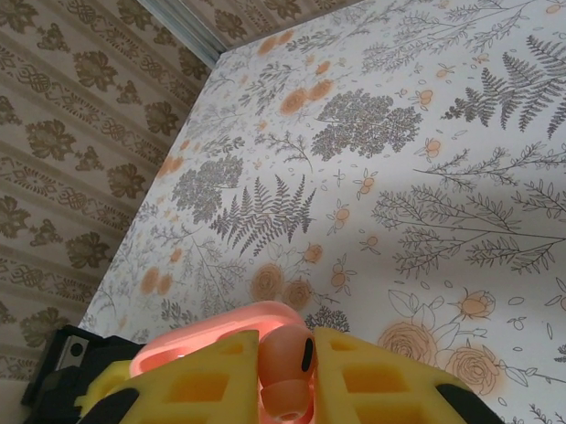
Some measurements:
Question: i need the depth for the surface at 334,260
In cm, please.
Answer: 30.8 centimeters.

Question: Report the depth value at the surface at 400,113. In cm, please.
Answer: 33.5 centimeters.

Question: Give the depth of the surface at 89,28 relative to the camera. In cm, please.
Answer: 59.5 centimeters.

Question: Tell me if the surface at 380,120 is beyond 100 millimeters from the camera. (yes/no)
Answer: Yes.

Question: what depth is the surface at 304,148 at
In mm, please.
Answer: 402 millimeters.

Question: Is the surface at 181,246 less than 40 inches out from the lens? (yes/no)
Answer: Yes.

